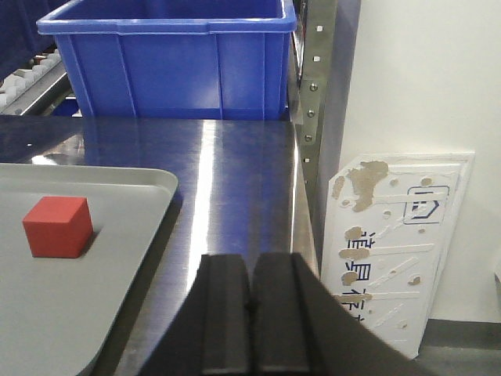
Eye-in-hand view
To bring the red block near <58, 225> to the horizontal middle of the image, push it to the right.
To sit at the horizontal centre of the frame, the grey tray near <59, 303> should move right.
best vertical move in the frame to get away from the grey tray near <59, 303>: up
